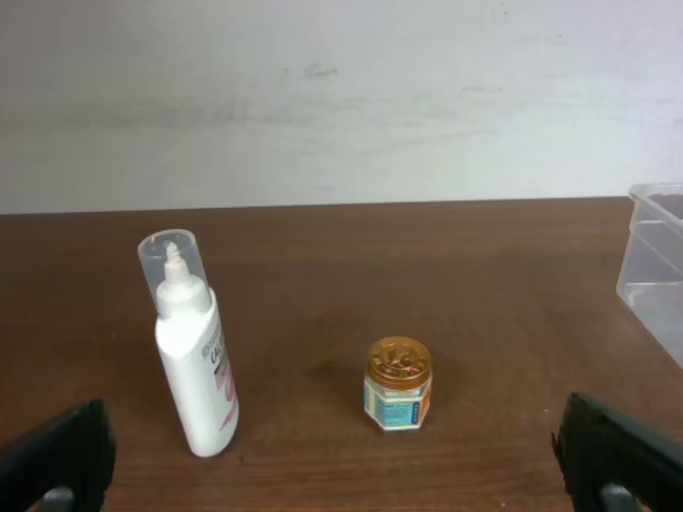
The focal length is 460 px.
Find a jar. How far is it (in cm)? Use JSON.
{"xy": [397, 376], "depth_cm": 27.9}
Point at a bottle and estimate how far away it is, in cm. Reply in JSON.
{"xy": [188, 326], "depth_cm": 24.0}
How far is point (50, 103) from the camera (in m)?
0.567
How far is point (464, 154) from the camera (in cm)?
59.1
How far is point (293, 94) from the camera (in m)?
0.555
